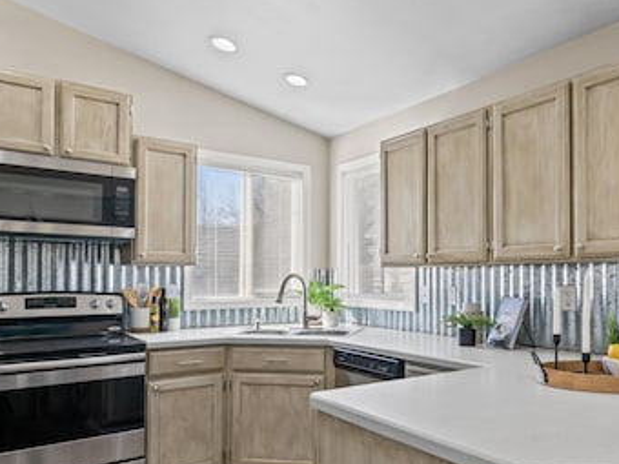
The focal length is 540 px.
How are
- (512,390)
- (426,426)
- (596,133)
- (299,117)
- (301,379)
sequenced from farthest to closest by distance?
(299,117)
(301,379)
(596,133)
(512,390)
(426,426)

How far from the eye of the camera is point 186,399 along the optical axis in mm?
3231

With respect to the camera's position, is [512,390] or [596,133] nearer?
[512,390]

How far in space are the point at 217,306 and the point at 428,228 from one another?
177 cm

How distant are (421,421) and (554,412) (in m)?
0.39

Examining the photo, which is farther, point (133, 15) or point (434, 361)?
point (133, 15)

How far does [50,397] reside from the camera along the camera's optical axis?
113 inches

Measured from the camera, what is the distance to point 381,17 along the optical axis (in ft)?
9.23

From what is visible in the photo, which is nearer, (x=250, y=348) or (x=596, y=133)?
(x=596, y=133)

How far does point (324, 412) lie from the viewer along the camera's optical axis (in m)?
1.57

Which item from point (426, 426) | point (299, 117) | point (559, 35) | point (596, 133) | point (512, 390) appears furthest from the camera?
point (299, 117)

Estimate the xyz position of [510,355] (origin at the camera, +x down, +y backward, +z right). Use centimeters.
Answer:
(60, -245, 97)

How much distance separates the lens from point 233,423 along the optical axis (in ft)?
10.8

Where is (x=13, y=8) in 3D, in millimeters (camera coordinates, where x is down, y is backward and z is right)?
(-1258, -3654, -1650)

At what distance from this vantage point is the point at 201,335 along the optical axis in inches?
136

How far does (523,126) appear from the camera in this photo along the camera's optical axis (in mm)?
2460

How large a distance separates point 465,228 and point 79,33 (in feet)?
8.79

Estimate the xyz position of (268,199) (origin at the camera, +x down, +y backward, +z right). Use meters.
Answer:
(-0.24, -4.38, -0.29)

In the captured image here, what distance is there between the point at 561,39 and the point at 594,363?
159 centimetres

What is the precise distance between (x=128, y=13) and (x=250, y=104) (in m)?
1.05

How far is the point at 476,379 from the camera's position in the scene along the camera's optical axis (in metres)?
1.84

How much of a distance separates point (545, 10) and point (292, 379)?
2.37 m

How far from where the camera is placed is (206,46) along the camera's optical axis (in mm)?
3581
